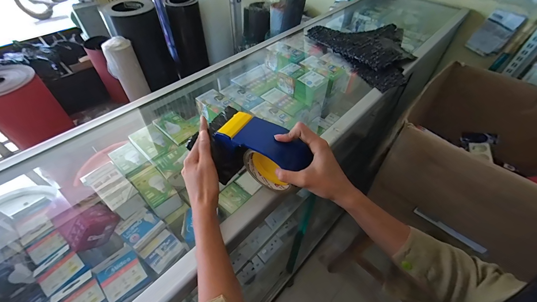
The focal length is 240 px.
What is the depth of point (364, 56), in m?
0.683
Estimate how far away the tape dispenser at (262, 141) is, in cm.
37.2
